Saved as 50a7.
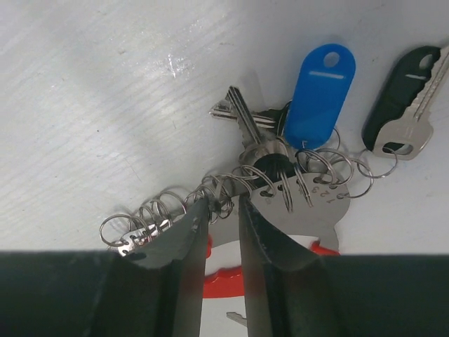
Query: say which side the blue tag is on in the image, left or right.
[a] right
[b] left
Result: [a]
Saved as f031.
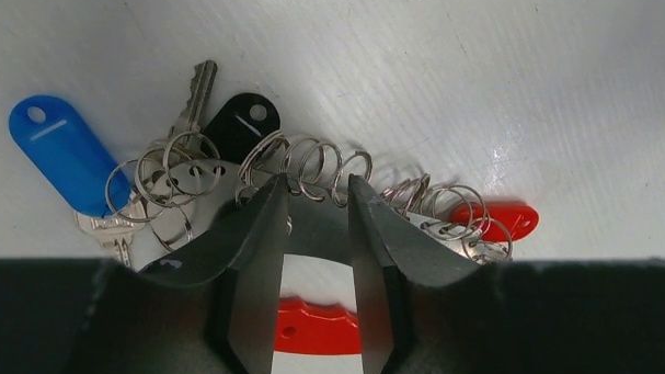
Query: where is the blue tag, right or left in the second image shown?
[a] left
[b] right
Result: [a]
